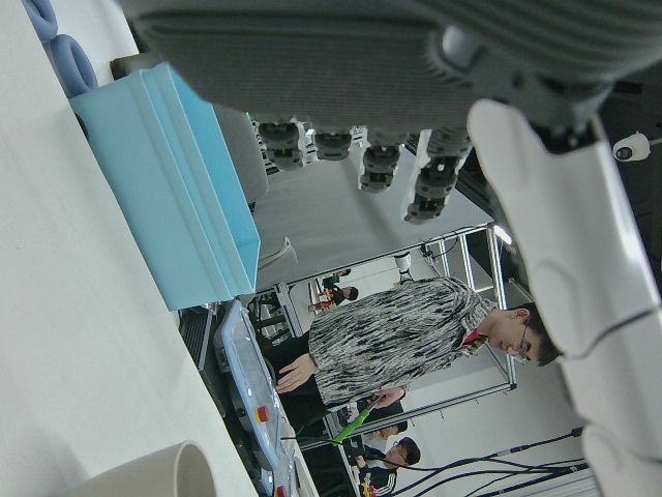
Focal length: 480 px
For this image, is the camera closer to the point at (525,148) or not, when compared with the point at (110,106)? Yes or no?
Yes.
Which one is less deep in the scene, the point at (184,210) or the point at (539,265)?
The point at (539,265).
How far away from the viewer does the point at (614,25) sit?
58 millimetres.
Determine whether the point at (602,462) or the point at (553,93) is closer to the camera.
The point at (553,93).
I want to know how far the point at (539,265) is from the point at (184,210).
529 millimetres.
